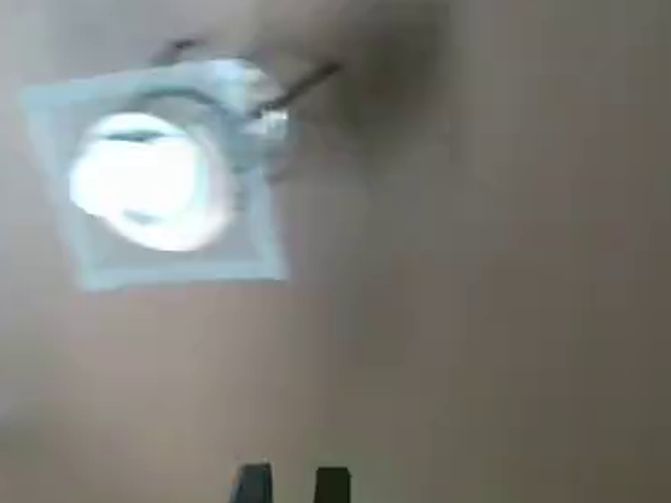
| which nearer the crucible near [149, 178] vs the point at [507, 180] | The crucible near [149, 178] |
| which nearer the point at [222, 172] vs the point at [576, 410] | The point at [222, 172] |
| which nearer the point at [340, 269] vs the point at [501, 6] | The point at [501, 6] |
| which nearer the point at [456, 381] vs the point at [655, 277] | The point at [655, 277] |
